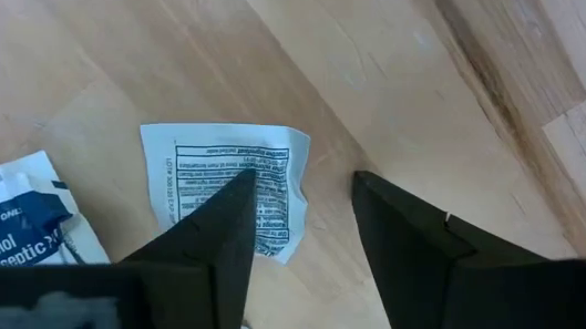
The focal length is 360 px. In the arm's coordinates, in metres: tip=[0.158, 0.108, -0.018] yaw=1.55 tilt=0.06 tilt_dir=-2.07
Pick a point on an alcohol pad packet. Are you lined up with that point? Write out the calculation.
Alcohol pad packet: pixel (14, 224)
Where the gripper would land: (316, 187)
Error right in the picture: about -0.078 m
Error up in the picture: about -0.001 m
Picture right, in the arm's axes = (cos(yaw), sin(yaw)) = (cos(1.55), sin(1.55)) = (0.021, 1.000)
Picture up, in the arm's axes = (-sin(yaw), cos(yaw)) = (-1.000, 0.021)
Move = error right * picture right + error up * picture up = -0.078 * (0.021, 1.000) + (-0.001) * (-1.000, 0.021) = (-0.001, -0.078) m
New position = tip + move = (0.158, 0.108) + (-0.001, -0.078) = (0.157, 0.030) m
Length of the move = sqrt((-0.001)^2 + (-0.078)^2) = 0.078 m
Lined up (within 0.02 m)? 0.078 >= 0.02, so no
